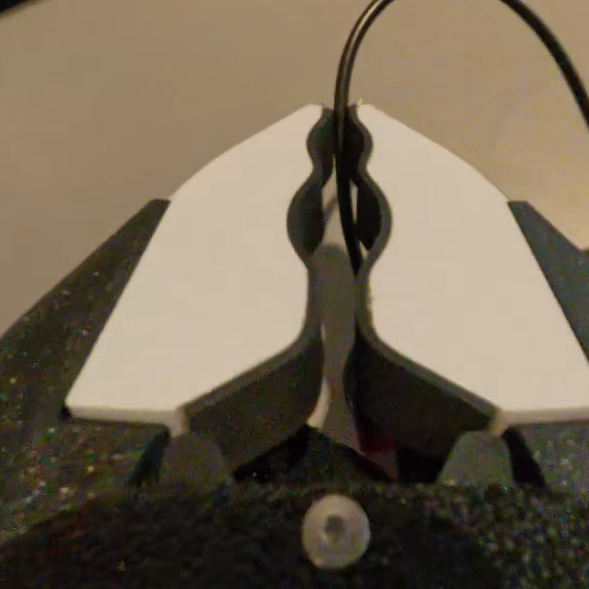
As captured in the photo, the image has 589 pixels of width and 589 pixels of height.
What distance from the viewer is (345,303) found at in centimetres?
19.3

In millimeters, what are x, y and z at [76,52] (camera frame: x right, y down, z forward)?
(-104, -117, 252)

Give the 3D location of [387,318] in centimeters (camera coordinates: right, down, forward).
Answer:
(1.3, 0.2, 7.8)

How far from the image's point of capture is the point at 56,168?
0.771 ft

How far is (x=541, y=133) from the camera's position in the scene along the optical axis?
0.19m

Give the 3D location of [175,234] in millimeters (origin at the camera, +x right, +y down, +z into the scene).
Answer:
(-19, -11, 91)

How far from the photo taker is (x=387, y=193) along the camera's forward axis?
9.6 cm

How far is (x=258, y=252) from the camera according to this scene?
0.288ft

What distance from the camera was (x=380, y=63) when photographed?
21.5 centimetres

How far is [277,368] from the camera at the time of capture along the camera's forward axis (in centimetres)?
7.3

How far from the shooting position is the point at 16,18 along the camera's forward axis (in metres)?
0.27

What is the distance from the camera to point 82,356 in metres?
0.08
